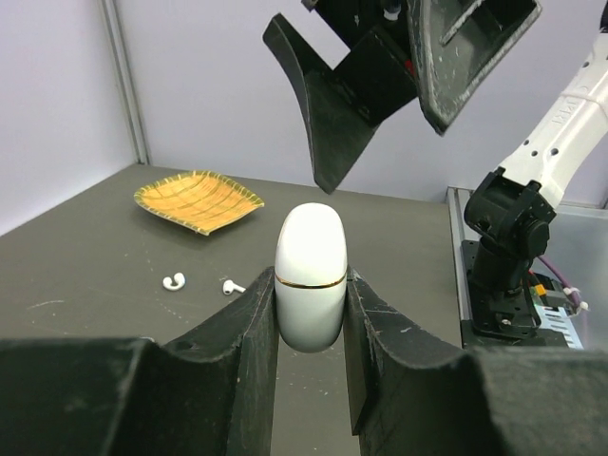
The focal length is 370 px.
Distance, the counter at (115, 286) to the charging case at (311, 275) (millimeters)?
It's about 469 mm.
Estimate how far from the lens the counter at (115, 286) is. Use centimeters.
49.2 cm from the camera.
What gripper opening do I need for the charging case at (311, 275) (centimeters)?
About 2.2 cm, judging by the image.
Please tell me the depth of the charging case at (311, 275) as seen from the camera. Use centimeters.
Approximately 10.6 cm.
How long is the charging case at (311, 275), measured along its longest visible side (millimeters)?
Maybe 48 mm.
